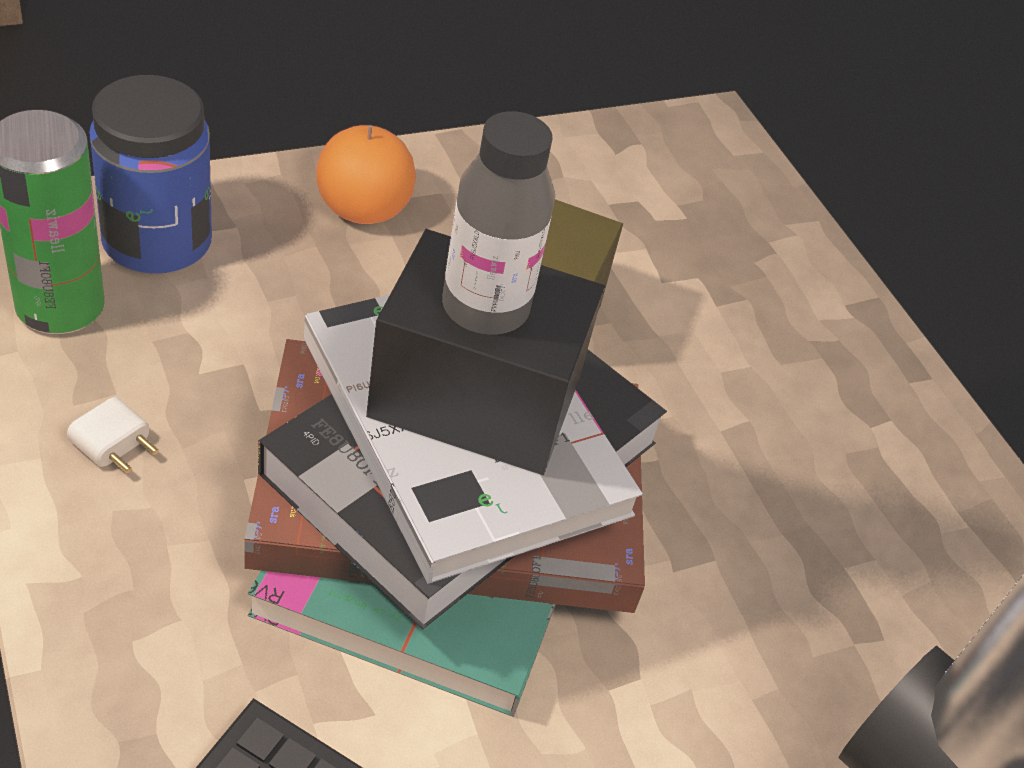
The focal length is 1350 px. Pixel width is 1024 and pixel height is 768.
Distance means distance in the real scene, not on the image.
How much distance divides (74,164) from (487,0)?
187.2cm

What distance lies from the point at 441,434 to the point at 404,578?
0.075m

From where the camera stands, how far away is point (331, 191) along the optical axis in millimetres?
891

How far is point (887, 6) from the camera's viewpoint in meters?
2.697

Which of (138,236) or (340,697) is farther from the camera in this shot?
(138,236)

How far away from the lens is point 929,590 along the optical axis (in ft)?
2.589

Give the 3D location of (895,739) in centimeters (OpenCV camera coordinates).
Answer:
(14.3, 13.3, 50.3)

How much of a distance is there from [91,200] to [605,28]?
1859 millimetres

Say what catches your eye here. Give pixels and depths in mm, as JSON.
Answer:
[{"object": "plug", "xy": [110, 433], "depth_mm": 757}, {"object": "jar", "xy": [152, 173], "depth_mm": 798}]

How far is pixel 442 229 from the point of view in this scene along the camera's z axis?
0.935m

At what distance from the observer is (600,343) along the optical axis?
34.79 inches

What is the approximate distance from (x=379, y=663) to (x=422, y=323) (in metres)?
0.189

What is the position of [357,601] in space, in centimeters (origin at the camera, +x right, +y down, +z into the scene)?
(-8.0, 11.3, 70.2)

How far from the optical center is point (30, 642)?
684 mm

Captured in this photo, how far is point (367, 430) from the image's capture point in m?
0.683

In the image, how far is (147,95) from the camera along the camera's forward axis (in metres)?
0.810

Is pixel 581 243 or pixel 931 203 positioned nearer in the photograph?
pixel 581 243
